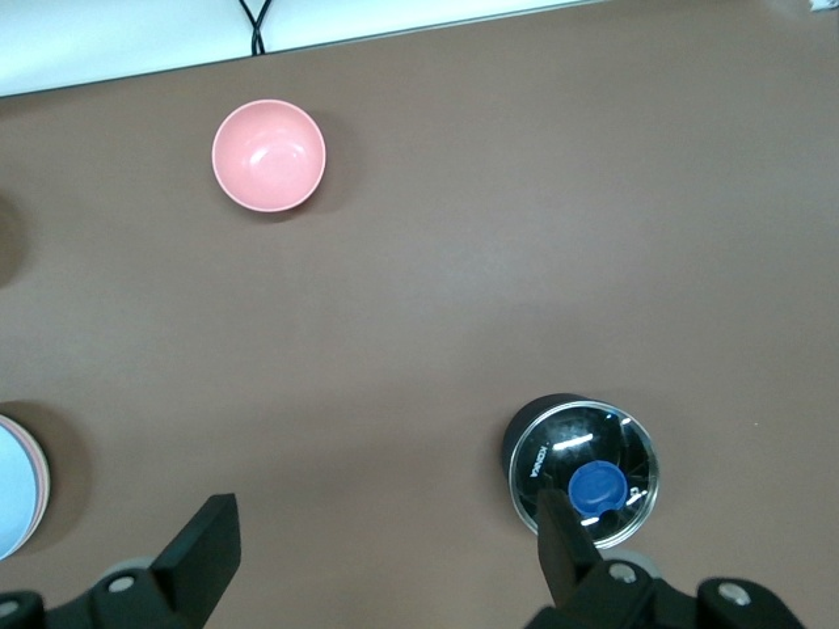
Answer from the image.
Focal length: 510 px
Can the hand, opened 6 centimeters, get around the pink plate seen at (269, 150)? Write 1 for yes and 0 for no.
0
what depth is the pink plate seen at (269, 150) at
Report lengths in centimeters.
64.5 centimeters
